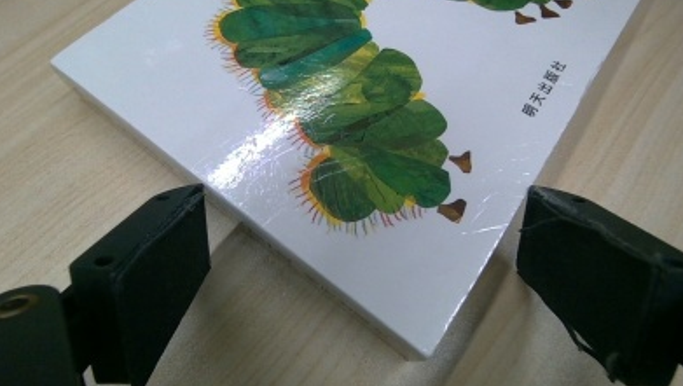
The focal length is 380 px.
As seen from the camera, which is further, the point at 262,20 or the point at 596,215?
the point at 262,20

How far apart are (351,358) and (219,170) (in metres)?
0.057

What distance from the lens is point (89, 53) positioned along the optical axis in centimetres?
10.7

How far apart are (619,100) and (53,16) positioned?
0.668ft

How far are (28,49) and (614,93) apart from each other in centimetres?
20.4

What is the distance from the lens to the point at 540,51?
11.6cm

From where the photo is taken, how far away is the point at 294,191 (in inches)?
3.64

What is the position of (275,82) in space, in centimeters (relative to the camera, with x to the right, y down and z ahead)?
(-1.9, -3.1, 10.5)

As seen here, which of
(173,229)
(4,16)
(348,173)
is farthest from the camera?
(4,16)

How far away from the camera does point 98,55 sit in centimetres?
10.7

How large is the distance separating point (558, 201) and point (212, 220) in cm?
8.5

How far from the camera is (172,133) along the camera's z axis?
3.84 inches

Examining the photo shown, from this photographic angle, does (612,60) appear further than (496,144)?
Yes

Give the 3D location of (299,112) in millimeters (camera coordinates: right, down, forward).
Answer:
(-11, -22, 102)

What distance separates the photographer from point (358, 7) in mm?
120

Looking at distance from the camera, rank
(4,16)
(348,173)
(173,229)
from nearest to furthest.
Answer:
(173,229)
(348,173)
(4,16)

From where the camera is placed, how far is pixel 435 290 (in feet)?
0.277

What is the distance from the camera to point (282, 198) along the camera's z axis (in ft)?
0.300

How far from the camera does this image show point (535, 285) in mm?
87

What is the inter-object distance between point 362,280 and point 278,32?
77mm

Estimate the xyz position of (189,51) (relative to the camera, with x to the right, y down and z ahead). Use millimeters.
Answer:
(-44, -41, 108)

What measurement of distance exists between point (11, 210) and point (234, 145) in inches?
2.67
